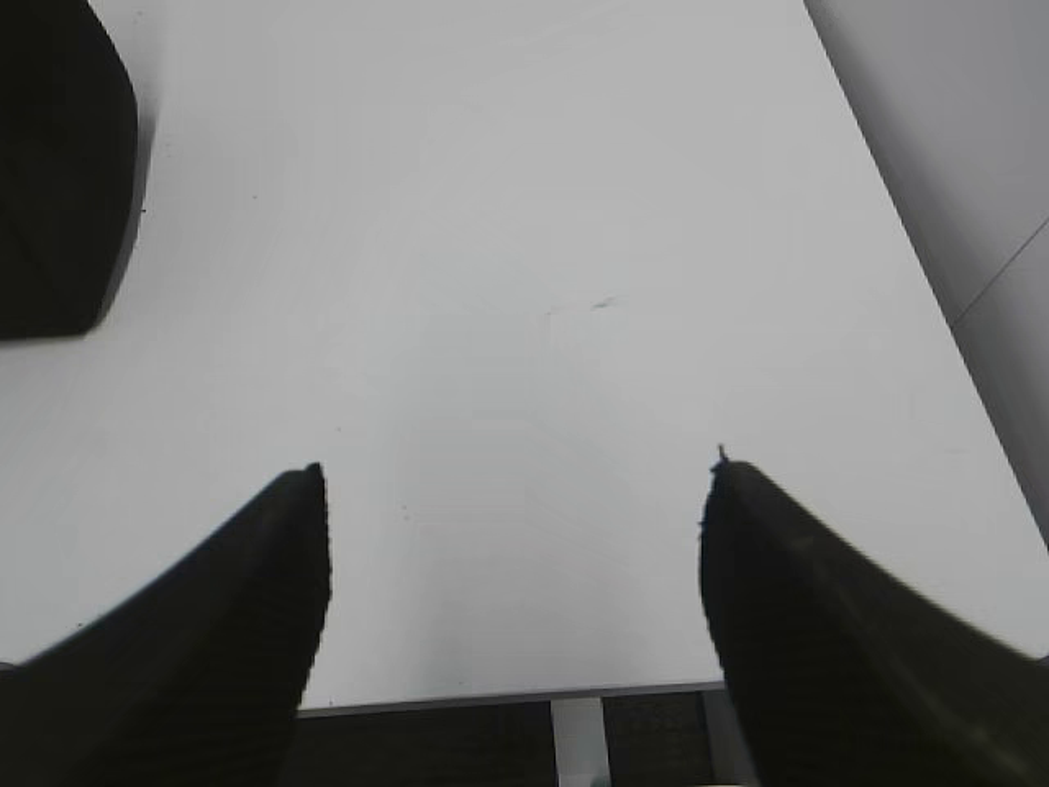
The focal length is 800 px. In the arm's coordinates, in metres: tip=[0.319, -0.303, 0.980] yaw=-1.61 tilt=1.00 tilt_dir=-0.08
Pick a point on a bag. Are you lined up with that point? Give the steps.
Bag: at (58, 164)
Where the gripper would land if lowered vertically: (478, 739)
Gap right in the image ≈ -0.180 m
Gap up in the image ≈ 0.213 m
Image right, in the arm's axes = (cos(yaw), sin(yaw)) = (cos(-1.61), sin(-1.61)) = (-0.039, -0.999)
Image up, in the arm's axes = (-sin(yaw), cos(yaw)) = (0.999, -0.039)
Move = gap right × image right + gap up × image up = -0.180 × (-0.039, -0.999) + 0.213 × (0.999, -0.039) = (0.220, 0.172) m
Goal = tip + move = (0.319, -0.303) + (0.220, 0.172) = (0.539, -0.131) m
Distance to move = √(0.220² + 0.172²) = 0.279 m
Lined up (within 0.02 m)? 0.279 ≥ 0.02, so no
